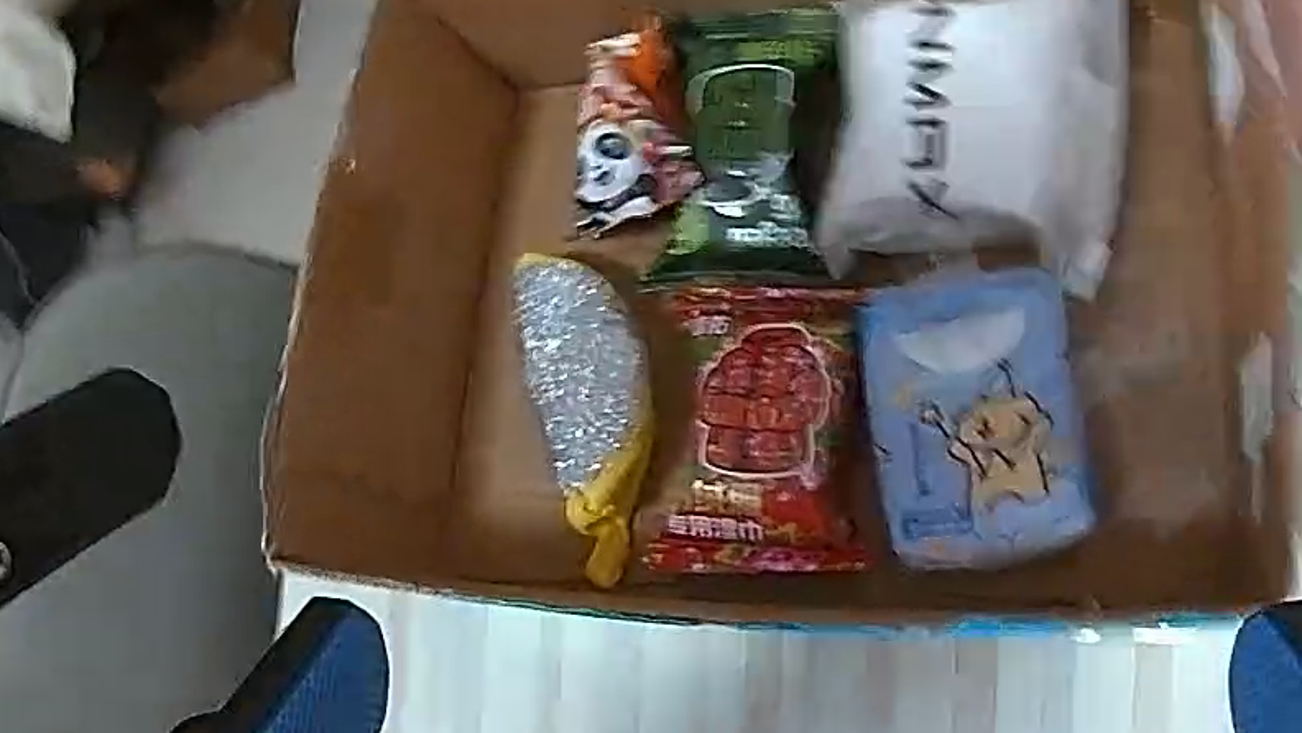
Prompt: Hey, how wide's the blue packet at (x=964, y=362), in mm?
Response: 70 mm

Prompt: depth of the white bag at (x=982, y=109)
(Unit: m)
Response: 0.34 m

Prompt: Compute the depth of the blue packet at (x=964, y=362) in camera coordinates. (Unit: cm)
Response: 35 cm

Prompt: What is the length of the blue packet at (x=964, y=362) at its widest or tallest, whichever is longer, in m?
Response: 0.10 m

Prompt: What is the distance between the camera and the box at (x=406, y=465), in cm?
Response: 40 cm

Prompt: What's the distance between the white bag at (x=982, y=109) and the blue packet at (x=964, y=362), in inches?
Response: 3 in

